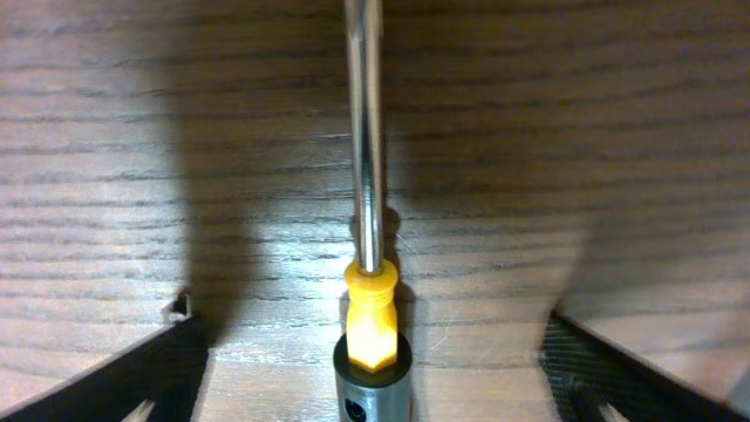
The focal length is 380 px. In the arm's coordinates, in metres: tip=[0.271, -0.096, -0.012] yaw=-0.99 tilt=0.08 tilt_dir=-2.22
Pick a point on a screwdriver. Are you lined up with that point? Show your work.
Screwdriver: at (373, 351)
Going straight down, the gripper lands at: (370, 348)
Offset right in the picture ~ 0.001 m
Offset up in the picture ~ 0.012 m
Picture right, in the arm's axes = (cos(yaw), sin(yaw)) = (cos(-0.99), sin(-0.99)) = (0.549, -0.836)
Picture up, in the arm's axes = (-sin(yaw), cos(yaw)) = (0.836, 0.549)
Move = offset right * picture right + offset up * picture up = 0.001 * (0.549, -0.836) + 0.012 * (0.836, 0.549) = (0.011, 0.006) m
Goal = tip + move = (0.271, -0.096) + (0.011, 0.006) = (0.282, -0.090) m
Length of the move = sqrt(0.011**2 + 0.006**2) = 0.013 m
Lined up (within 0.02 m)? 0.013 < 0.02, so yes
